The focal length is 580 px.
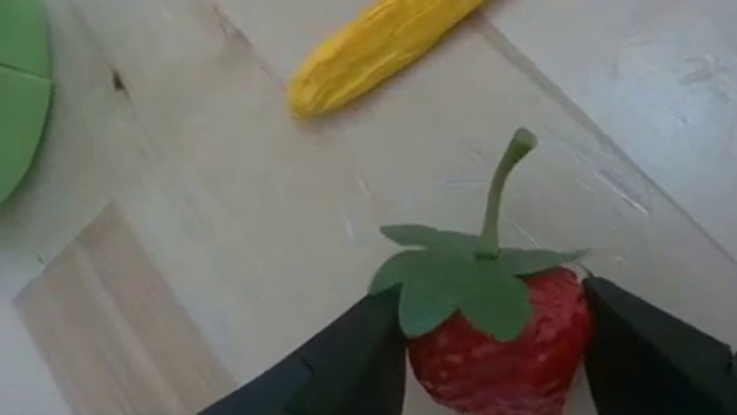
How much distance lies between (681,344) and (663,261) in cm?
3.5

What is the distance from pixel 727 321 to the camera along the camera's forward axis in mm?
97

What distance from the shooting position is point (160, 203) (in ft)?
0.484

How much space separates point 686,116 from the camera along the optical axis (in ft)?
0.345

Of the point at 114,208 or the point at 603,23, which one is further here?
the point at 114,208

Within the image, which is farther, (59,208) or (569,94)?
(59,208)

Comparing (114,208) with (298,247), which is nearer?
(298,247)

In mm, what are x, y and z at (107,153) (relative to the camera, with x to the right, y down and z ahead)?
(-66, -14, 156)

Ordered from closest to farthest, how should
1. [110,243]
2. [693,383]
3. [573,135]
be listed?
[693,383]
[573,135]
[110,243]

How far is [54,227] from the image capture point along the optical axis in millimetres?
159

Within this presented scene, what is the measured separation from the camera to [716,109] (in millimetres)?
103

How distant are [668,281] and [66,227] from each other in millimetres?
144

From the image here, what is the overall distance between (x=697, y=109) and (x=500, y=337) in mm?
60

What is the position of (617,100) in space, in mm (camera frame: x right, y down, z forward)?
(50, -22, 111)

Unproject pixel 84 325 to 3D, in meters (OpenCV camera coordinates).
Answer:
(-0.069, 0.029, 0.150)

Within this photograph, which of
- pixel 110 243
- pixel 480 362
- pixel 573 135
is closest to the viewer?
pixel 480 362

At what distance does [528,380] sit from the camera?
89 millimetres

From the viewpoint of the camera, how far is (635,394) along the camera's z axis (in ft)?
0.256

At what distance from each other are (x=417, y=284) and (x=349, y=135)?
4.5 centimetres

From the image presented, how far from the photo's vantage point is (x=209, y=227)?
0.141m

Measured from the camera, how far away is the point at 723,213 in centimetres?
10.0

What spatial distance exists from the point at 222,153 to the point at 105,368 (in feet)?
0.191
